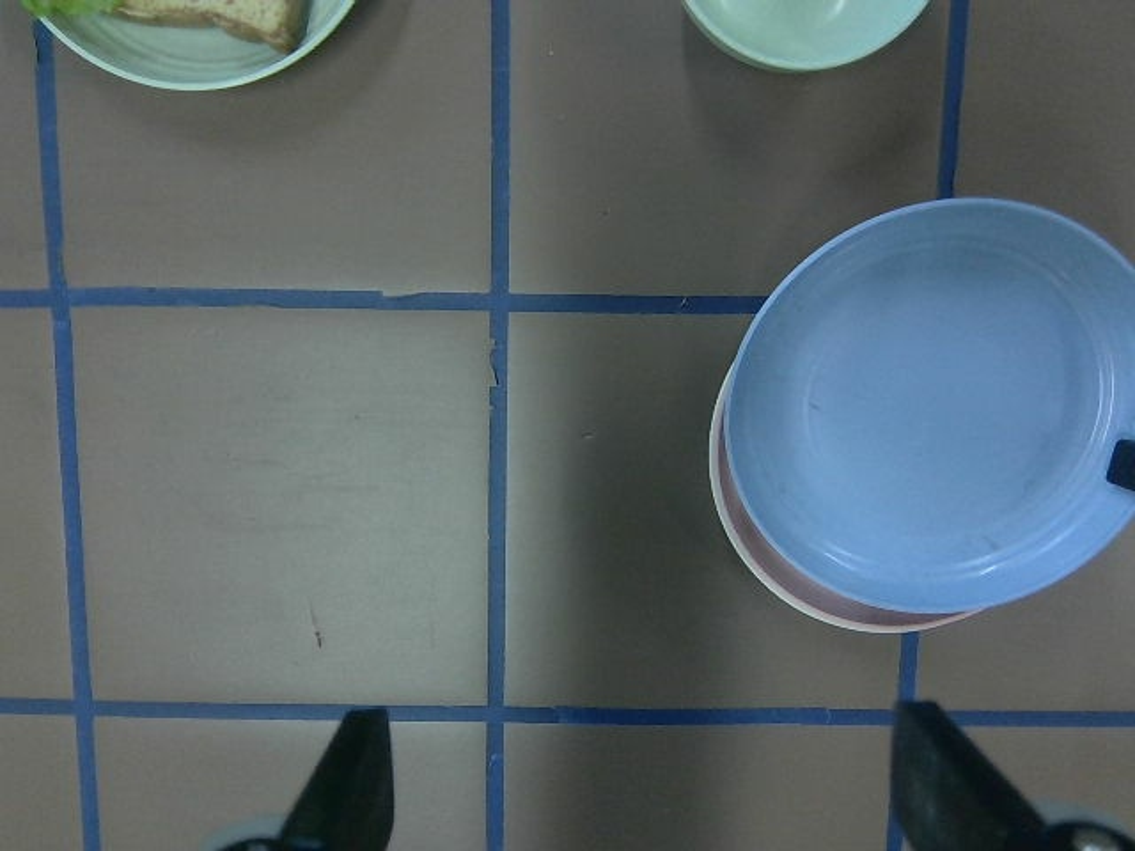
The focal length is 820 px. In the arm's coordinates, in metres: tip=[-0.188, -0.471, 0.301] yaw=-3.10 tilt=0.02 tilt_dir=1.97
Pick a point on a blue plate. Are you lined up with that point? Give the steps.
Blue plate: at (931, 399)
Where the gripper would land: (591, 462)
Error right in the picture ≈ 0.168 m
Error up in the picture ≈ 0.039 m
Picture right, in the arm's axes = (cos(yaw), sin(yaw)) = (cos(-3.10), sin(-3.10)) = (-0.999, -0.042)
Picture up, in the arm's axes = (-sin(yaw), cos(yaw)) = (0.042, -0.999)
Move = error right × picture right + error up × picture up = 0.168 × (-0.999, -0.042) + 0.039 × (0.042, -0.999) = (-0.166, -0.046) m
Goal = tip + move = (-0.188, -0.471) + (-0.166, -0.046) = (-0.354, -0.517) m
Distance to move = √((-0.166)² + (-0.046)²) = 0.172 m
Lined up (within 0.02 m)? 0.172 ≥ 0.02, so no
